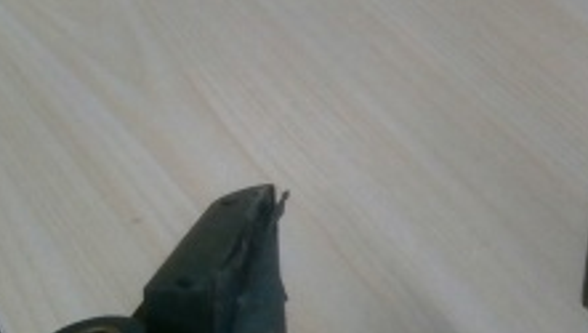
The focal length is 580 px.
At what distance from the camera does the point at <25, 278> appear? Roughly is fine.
15 cm

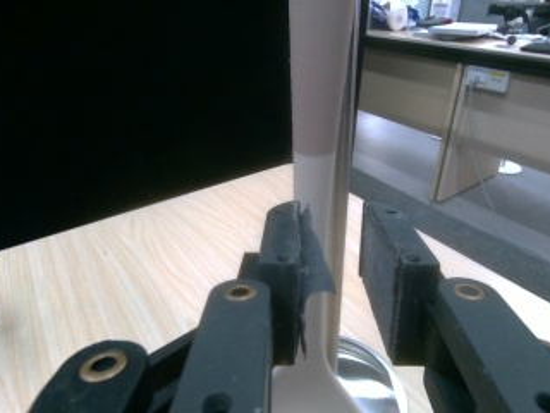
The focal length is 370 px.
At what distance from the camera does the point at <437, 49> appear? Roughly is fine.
143 cm

